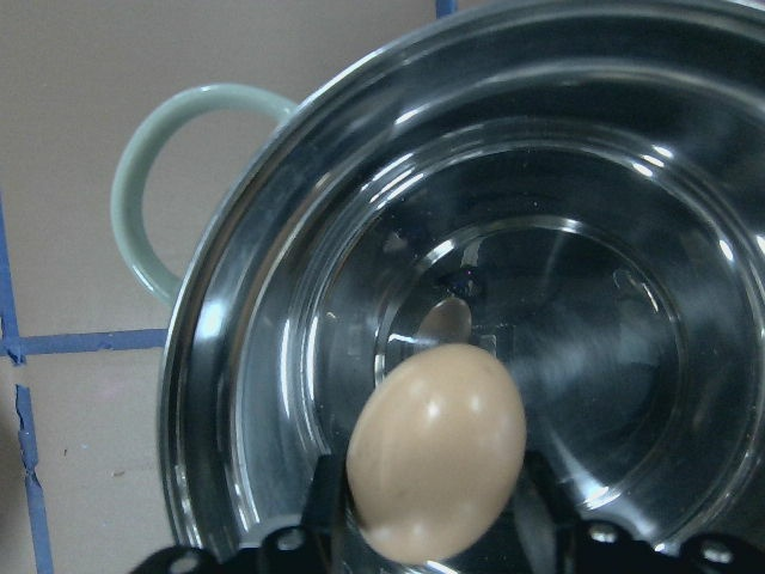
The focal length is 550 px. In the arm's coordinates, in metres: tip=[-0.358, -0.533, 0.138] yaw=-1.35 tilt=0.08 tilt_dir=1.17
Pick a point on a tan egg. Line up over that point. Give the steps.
Tan egg: at (435, 456)
Going straight down, the gripper lands at: (428, 487)
Gap right in the image ≈ 0.002 m
Gap up in the image ≈ 0.015 m
Image right, in the arm's axes = (cos(yaw), sin(yaw)) = (cos(-1.35), sin(-1.35)) = (0.219, -0.976)
Image up, in the arm's axes = (-sin(yaw), cos(yaw)) = (0.976, 0.219)
Move = gap right × image right + gap up × image up = 0.002 × (0.219, -0.976) + 0.015 × (0.976, 0.219) = (0.015, 0.001) m
New position = tip + move = (-0.358, -0.533) + (0.015, 0.001) = (-0.343, -0.532) m
Length of the move = √(0.015² + 0.001²) = 0.015 m
Lined up to begin with (within 0.02 m)? 0.015 < 0.02, so yes
